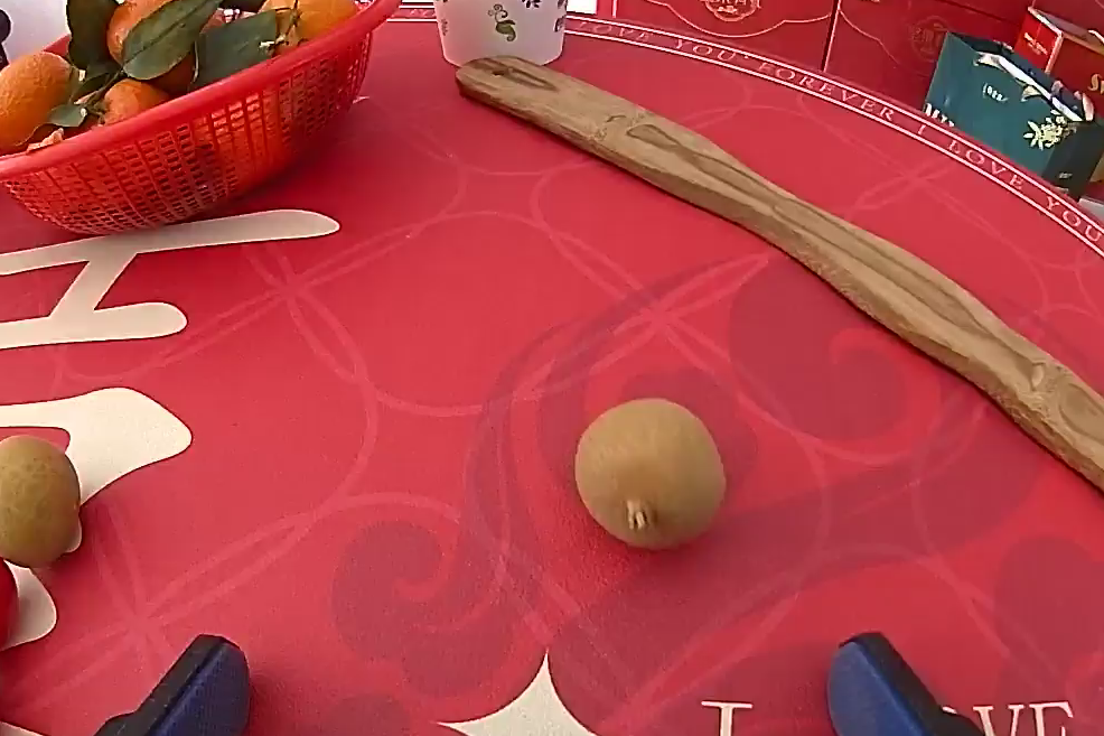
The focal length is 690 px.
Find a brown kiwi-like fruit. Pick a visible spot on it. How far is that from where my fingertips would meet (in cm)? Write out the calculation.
Where the fingertips would meet: pixel (534, 627), depth ~ 13.1 cm
Brown kiwi-like fruit: pixel (649, 474), depth ~ 11.0 cm
Forward = object depth - fingertip depth = 11.0 - 13.1 = -2.1 cm
Right of the fingertips ~ 1.9 cm
Down from the fingertips ~ -3.1 cm
Distance = sqrt(forward**2 + right**2 + down**2) = sqrt((-2.1)**2 + 1.9**2 + (-3.1)**2) = 4.2 cm
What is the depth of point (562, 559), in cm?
12.6
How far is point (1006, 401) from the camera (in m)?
0.143
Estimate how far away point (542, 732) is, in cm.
10.8
